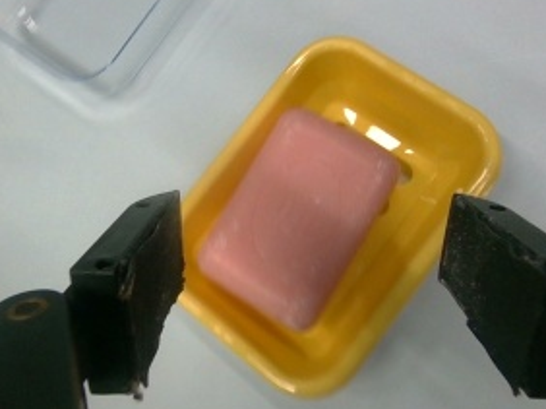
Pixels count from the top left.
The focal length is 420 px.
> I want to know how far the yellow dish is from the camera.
about 17.6 centimetres
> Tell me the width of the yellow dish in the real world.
about 12.8 centimetres
